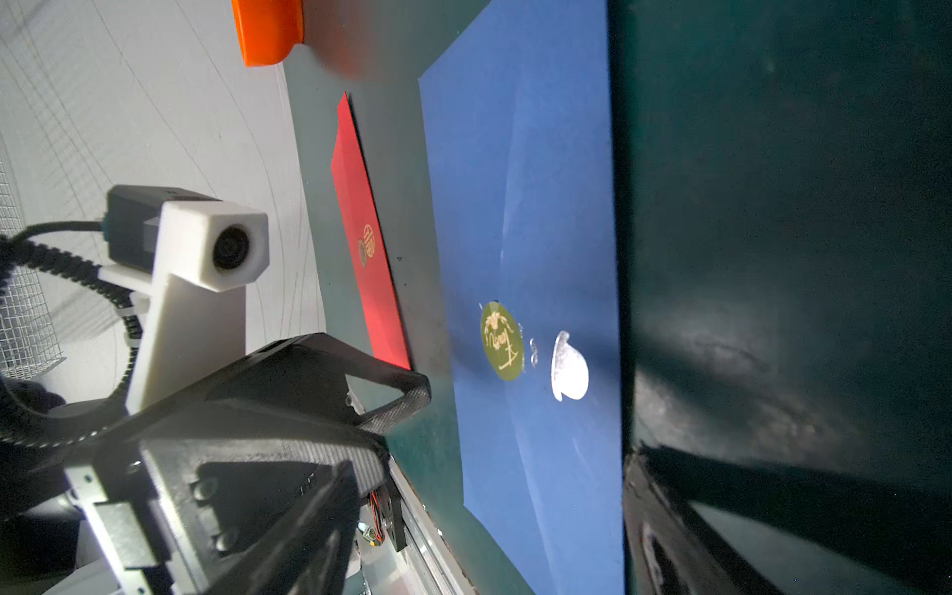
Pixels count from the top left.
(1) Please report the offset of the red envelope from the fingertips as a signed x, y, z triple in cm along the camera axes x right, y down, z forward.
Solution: (-10.8, -11.3, 19.1)
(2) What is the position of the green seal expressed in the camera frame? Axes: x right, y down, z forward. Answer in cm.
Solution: (0.8, 2.2, 13.7)
